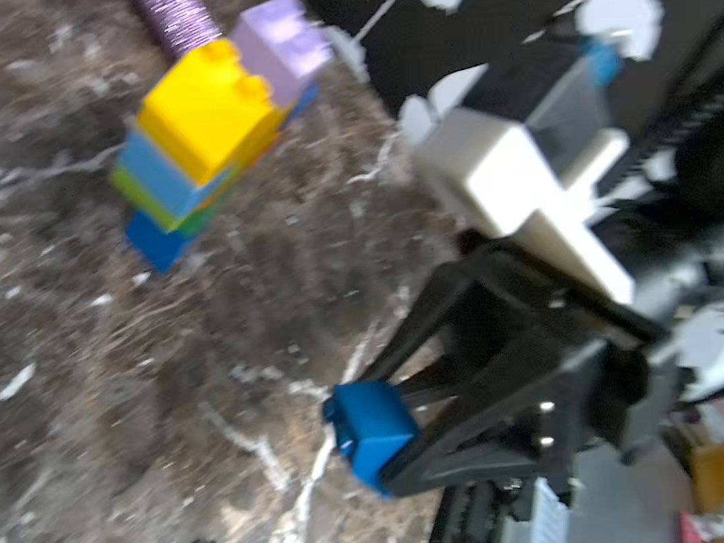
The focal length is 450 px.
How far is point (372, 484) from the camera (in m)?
0.177
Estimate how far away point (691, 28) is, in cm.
51.1
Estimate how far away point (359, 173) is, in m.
0.499
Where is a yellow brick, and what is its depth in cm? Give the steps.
Location: (207, 114)
Edges: (167, 154), (252, 76)
Size in the image = √((252 − 167)² + (154 − 76)²) = 115 px
True size ≈ 4.1 cm
Depth = focal length × true size ÷ size in the image = 450 × 4.1 ÷ 115 = 16.0 cm
